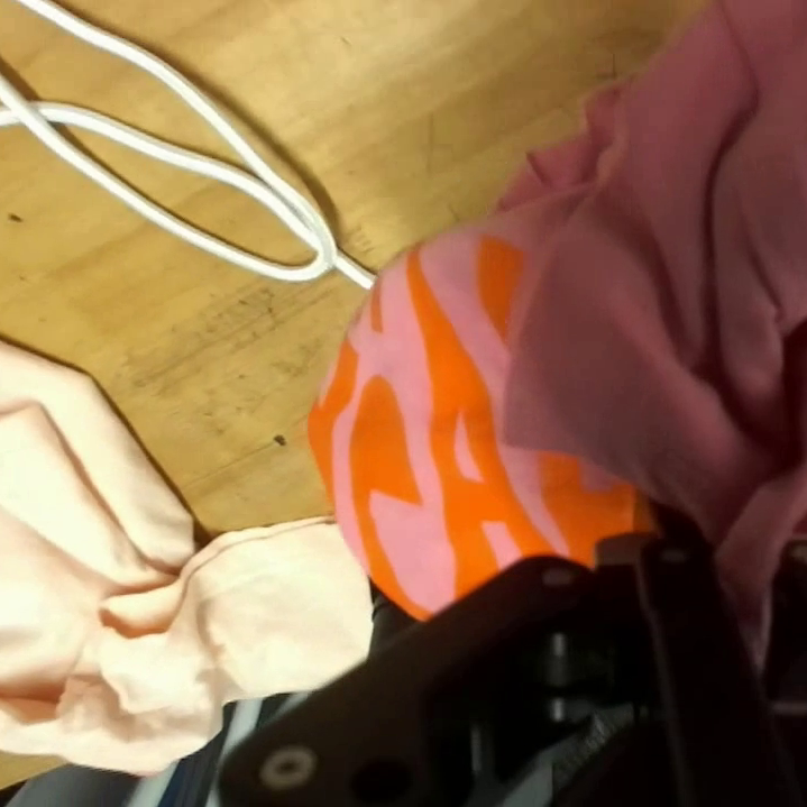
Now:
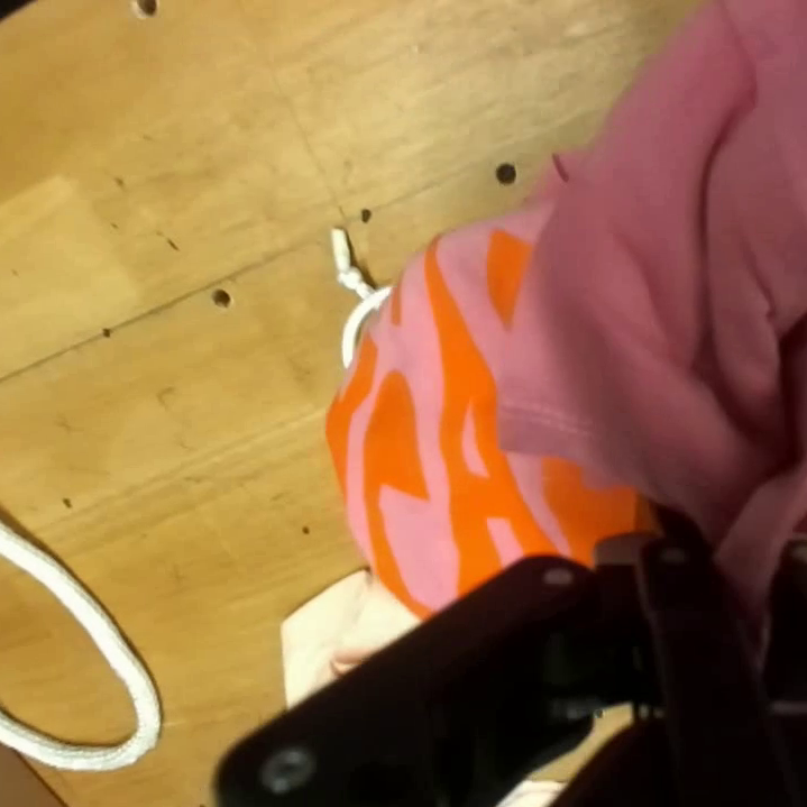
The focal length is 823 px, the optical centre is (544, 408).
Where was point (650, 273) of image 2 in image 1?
moved
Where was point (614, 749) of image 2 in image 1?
on the gripper
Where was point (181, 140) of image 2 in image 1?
out of view
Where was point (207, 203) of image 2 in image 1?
out of view
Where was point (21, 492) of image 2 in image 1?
out of view
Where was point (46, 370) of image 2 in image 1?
out of view
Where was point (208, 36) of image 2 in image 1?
out of view
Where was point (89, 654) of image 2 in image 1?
out of view
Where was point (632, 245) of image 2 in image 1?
moved
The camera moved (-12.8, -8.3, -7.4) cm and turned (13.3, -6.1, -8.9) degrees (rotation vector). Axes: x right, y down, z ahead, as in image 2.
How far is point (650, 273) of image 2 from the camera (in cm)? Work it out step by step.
In image 1: it moved, so can't triangulate
Depth: about 13.4 cm
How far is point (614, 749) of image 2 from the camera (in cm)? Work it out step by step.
In image 1: it moves with the camera, so can't triangulate
Depth: about 9.1 cm
